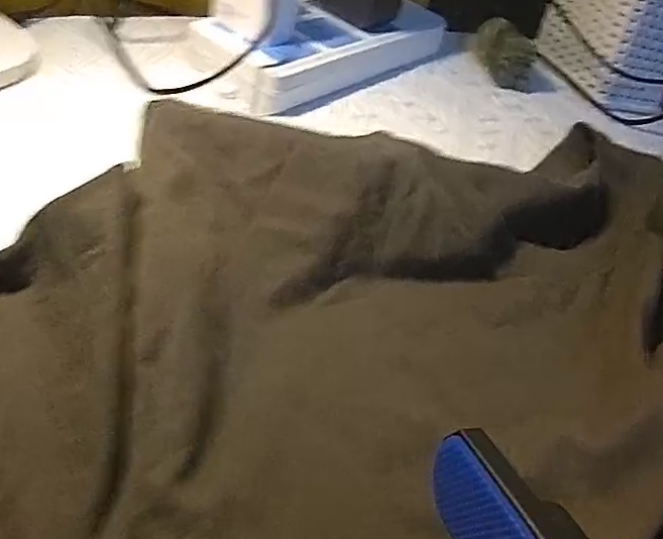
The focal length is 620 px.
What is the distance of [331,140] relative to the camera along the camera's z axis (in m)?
0.25

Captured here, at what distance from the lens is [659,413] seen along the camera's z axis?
0.21 m

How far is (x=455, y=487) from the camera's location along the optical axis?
0.350ft

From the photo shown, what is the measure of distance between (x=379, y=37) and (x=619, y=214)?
0.589 ft

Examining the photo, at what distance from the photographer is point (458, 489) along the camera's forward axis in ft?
0.35

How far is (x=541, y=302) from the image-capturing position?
27.1 centimetres

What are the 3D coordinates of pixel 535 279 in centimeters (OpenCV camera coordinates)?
(9.6, 0.5, 27.8)

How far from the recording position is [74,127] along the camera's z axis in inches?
10.81

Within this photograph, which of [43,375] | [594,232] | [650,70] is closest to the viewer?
[43,375]

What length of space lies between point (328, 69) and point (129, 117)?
0.12 metres

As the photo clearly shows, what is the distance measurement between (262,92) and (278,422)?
0.18m

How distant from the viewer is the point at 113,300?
183mm

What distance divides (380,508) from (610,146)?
0.28 metres

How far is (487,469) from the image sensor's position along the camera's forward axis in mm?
99

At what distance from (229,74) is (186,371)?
194 millimetres

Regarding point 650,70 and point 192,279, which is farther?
point 650,70

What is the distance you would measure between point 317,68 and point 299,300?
0.501 feet

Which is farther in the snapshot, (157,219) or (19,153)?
(19,153)

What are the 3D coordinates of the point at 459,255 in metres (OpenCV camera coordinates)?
(0.055, -0.006, 0.263)

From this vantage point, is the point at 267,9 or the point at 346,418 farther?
the point at 267,9

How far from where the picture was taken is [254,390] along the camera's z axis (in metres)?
0.20

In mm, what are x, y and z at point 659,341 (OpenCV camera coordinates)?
(161, 34, 269)

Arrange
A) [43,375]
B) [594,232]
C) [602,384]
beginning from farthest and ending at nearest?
[594,232]
[602,384]
[43,375]
